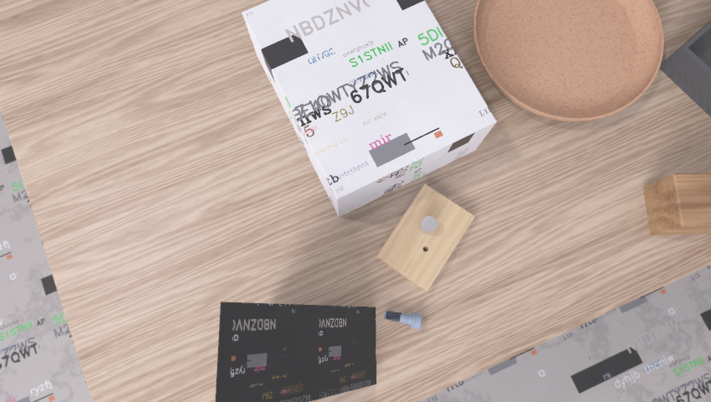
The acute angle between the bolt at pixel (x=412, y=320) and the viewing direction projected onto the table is 82 degrees.
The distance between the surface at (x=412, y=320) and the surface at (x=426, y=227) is 7.3 centimeters.
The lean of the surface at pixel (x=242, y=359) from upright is 29 degrees.
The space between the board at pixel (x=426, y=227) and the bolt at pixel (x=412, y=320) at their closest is 1.8 centimeters.
